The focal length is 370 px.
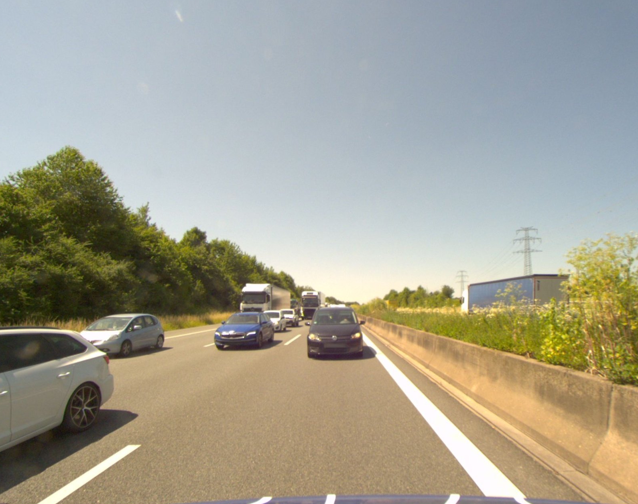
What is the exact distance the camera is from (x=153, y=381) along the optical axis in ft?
28.8

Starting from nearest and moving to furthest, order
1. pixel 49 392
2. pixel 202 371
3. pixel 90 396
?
pixel 49 392
pixel 90 396
pixel 202 371

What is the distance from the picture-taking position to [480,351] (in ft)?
20.4

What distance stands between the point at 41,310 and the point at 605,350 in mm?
25467

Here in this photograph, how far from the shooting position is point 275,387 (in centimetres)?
763

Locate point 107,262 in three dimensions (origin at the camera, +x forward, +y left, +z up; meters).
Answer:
(28.73, 16.07, -1.00)

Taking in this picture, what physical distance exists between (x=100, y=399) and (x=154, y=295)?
3114 cm

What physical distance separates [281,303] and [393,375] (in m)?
33.6

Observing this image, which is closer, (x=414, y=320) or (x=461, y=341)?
(x=461, y=341)

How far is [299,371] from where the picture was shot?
948 centimetres

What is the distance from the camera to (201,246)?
5645 centimetres

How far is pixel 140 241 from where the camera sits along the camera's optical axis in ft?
124

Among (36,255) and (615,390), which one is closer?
(615,390)

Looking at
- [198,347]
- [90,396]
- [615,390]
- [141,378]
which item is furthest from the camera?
[198,347]

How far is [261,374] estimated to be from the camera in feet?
29.8

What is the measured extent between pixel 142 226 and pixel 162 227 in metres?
11.8

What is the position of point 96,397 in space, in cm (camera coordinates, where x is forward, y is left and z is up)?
(493, 310, -202)

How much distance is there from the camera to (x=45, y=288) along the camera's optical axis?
22.2 m

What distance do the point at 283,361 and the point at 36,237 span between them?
21580 mm

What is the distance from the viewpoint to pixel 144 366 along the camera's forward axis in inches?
434

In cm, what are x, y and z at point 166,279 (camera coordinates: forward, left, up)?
(4016, 1643, -318)

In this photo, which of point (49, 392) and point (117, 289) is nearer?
point (49, 392)

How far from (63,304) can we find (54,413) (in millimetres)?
22776
